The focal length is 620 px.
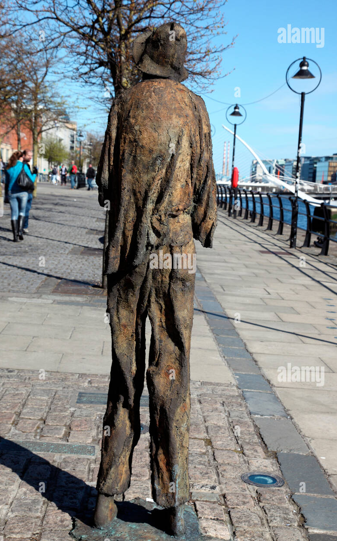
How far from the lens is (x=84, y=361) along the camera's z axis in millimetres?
5920

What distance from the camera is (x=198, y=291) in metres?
10.1

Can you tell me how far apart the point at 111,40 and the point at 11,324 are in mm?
5802

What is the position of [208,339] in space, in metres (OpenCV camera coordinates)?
(0.46, 0.79, 7.11)

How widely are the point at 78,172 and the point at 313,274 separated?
130 ft

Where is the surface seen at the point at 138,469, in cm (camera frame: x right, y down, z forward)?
(-19, 125, 389)

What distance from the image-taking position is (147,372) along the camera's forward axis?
2.98 meters

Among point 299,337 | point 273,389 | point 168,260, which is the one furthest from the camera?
point 299,337

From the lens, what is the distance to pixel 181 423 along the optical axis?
3.00 m

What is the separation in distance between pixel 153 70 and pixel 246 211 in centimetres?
2717

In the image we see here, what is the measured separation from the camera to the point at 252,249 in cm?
1698

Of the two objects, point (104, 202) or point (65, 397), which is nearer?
point (104, 202)

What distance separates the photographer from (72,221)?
20.9 meters

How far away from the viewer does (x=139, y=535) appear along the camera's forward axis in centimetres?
302

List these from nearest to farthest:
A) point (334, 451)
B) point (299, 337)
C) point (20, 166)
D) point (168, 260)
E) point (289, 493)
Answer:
point (168, 260)
point (289, 493)
point (334, 451)
point (299, 337)
point (20, 166)

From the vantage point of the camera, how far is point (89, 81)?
515 inches

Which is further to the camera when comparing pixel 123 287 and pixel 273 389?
pixel 273 389

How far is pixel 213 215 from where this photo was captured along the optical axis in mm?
3080

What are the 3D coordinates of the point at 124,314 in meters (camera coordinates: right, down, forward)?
(-0.21, 0.21, 2.98)

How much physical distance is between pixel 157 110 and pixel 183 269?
74 cm

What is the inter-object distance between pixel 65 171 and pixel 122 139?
5523 cm

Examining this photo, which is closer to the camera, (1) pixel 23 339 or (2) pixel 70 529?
(2) pixel 70 529

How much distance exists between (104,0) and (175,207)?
908cm
